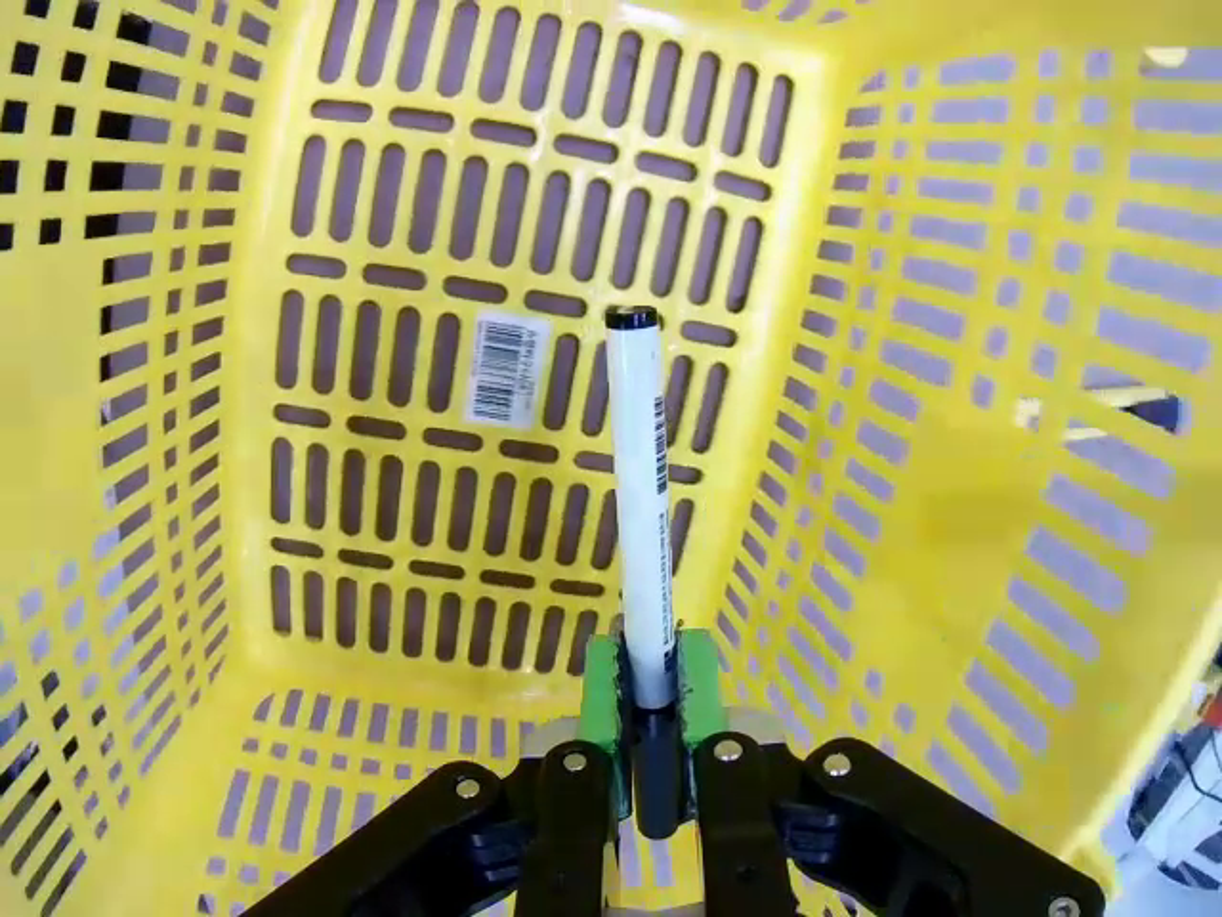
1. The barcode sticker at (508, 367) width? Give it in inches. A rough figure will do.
1 in
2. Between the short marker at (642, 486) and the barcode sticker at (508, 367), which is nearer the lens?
the short marker
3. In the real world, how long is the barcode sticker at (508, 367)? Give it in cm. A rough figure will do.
4 cm
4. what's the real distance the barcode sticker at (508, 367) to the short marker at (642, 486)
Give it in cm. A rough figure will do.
12 cm
